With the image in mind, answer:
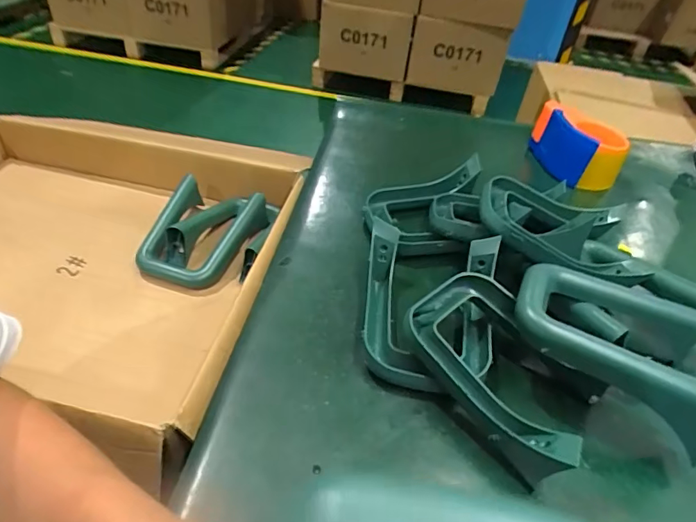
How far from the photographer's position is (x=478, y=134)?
74.8 centimetres

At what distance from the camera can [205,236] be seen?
618mm

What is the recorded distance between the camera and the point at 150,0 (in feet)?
7.37

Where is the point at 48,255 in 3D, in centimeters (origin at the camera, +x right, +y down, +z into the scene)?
(-37.0, -0.7, 57.6)

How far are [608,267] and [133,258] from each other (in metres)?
0.53

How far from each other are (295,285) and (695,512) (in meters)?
0.37

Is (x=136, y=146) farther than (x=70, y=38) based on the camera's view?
No

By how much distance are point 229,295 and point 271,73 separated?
233.1cm

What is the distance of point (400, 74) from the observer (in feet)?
9.09

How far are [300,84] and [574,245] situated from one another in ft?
8.10

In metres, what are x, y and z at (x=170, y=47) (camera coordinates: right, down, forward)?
(-0.894, -1.076, 2.359)

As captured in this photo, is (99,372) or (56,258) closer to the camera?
(99,372)

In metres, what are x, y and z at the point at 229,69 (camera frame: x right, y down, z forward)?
(-0.626, -1.009, 2.466)

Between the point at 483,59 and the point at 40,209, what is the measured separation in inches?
91.77

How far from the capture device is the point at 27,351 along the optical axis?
18.81 inches

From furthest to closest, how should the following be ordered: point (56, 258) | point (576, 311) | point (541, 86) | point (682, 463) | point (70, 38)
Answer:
point (70, 38)
point (541, 86)
point (56, 258)
point (576, 311)
point (682, 463)

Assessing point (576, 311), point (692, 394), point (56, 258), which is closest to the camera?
point (692, 394)

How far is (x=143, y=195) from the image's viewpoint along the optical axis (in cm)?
69.0

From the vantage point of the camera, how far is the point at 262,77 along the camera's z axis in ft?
8.46

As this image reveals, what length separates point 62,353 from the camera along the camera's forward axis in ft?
1.59

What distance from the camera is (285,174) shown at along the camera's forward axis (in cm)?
64.5

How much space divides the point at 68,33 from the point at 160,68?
0.58 meters

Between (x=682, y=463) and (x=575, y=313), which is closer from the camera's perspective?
(x=682, y=463)
